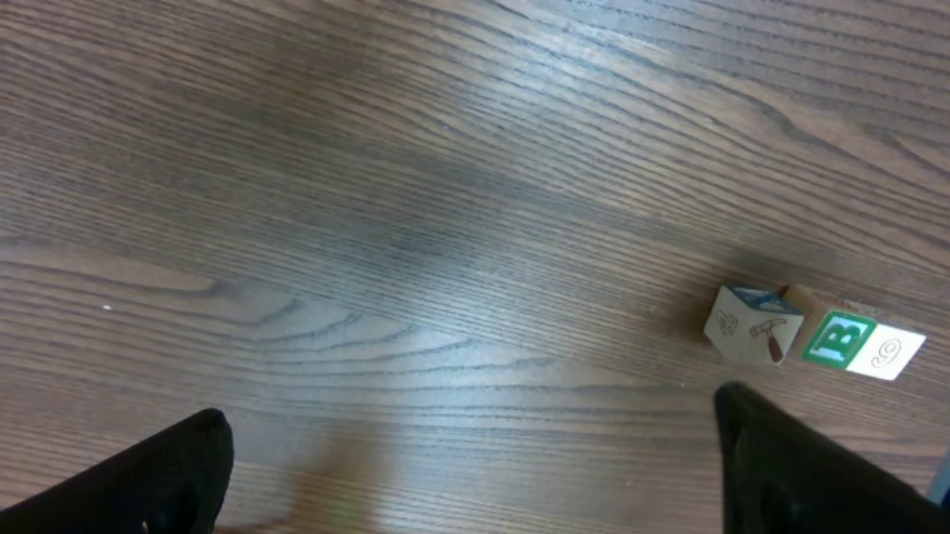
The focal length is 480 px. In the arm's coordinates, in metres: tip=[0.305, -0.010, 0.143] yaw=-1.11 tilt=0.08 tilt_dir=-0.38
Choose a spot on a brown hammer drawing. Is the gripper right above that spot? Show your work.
Brown hammer drawing: at (769, 324)
Where the gripper would land: (457, 215)
Gap right in the image ≈ 0.153 m
Gap up in the image ≈ -0.047 m
Image right, in the arm's axes = (cos(yaw), sin(yaw)) = (cos(-1.11), sin(-1.11)) = (0.445, -0.896)
Image up, in the arm's axes = (-sin(yaw), cos(yaw)) = (0.896, 0.445)
Move = gap right × image right + gap up × image up = 0.153 × (0.445, -0.896) + (-0.047) × (0.896, 0.445) = (0.026, -0.158) m
New position = tip + move = (0.305, -0.010) + (0.026, -0.158) = (0.331, -0.168) m
Distance to move = √(0.026² + (-0.158)²) = 0.160 m
Lined up (within 0.02 m)? 0.160 ≥ 0.02, so no
